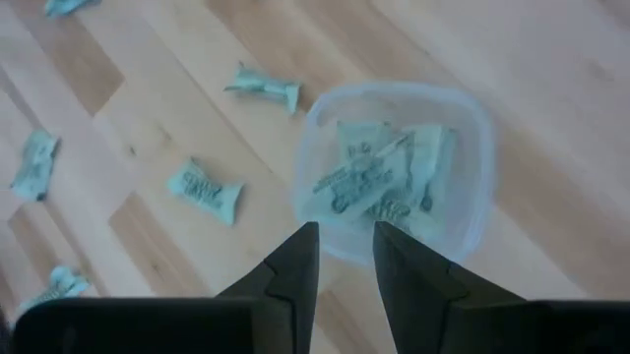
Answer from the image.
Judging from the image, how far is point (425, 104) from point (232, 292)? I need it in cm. 17 cm
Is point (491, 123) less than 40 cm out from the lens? Yep
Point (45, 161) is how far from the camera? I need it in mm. 276 mm
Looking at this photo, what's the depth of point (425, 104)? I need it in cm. 19 cm
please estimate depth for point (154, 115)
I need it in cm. 25 cm
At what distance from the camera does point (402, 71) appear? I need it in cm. 20 cm
